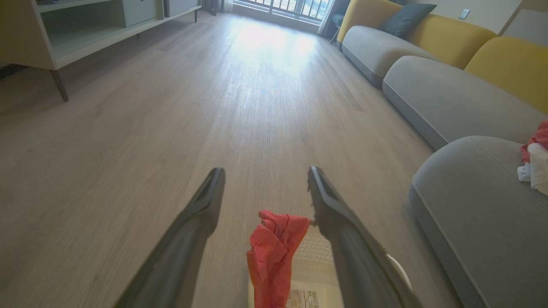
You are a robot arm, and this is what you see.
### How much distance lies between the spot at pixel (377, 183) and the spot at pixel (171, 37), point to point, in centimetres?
185.4 cm

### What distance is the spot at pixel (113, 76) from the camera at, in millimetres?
1067 mm

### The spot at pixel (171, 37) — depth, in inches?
67.1 in

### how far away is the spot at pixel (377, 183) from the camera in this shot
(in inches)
33.4 in

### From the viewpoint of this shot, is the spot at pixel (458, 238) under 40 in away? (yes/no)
yes

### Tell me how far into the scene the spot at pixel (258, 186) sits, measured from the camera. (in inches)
28.0 in

